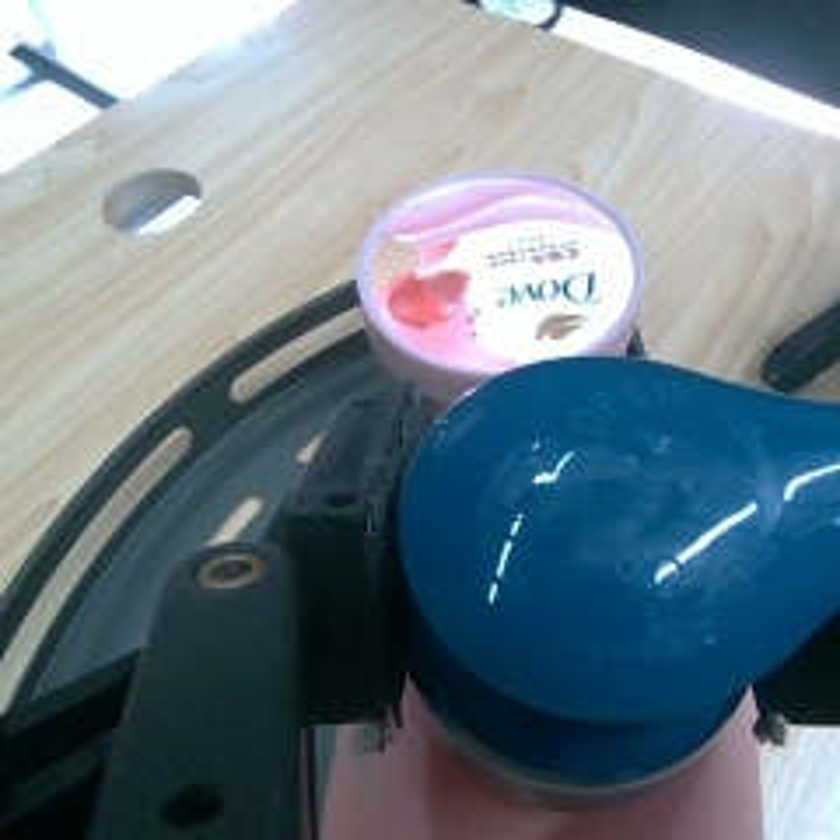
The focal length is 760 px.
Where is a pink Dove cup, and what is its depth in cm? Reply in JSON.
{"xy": [502, 292], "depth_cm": 24.9}
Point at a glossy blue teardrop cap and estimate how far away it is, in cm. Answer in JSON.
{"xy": [659, 526], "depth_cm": 7.2}
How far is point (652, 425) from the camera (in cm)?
7.8
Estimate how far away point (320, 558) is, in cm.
7.6
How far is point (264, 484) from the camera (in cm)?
28.9
